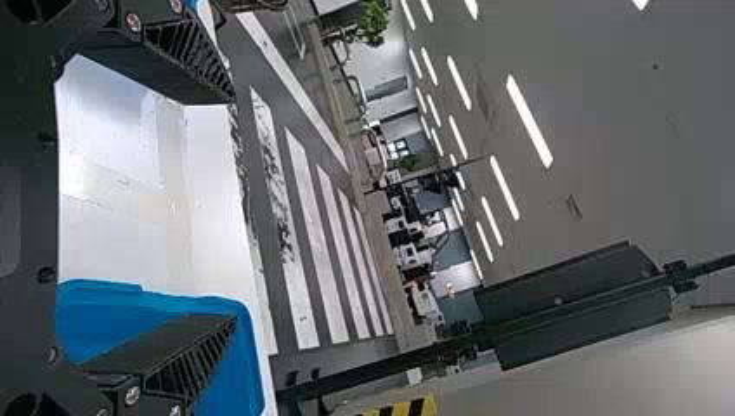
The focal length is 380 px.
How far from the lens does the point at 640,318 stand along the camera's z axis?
59.27 inches

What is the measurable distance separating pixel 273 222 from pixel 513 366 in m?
1.90

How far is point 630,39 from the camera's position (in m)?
2.46

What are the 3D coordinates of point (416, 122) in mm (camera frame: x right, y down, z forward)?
(858, -1662, 7437)

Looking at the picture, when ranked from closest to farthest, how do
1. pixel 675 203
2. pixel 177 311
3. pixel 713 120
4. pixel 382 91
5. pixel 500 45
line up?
pixel 177 311
pixel 713 120
pixel 675 203
pixel 500 45
pixel 382 91

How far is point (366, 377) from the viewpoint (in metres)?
1.56

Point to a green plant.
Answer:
[373,21]

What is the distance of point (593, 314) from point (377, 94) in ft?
21.57

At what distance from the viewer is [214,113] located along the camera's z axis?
0.70 m

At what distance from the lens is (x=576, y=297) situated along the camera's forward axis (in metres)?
1.50

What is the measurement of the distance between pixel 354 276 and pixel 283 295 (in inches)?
90.34

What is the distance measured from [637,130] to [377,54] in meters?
5.54

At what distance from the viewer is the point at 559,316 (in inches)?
57.86

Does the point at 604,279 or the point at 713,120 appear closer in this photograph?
the point at 604,279

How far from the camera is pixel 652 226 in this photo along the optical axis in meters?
2.86

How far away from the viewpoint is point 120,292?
275 millimetres

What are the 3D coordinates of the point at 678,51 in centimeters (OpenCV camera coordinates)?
(171.5, -87.3, 209.9)
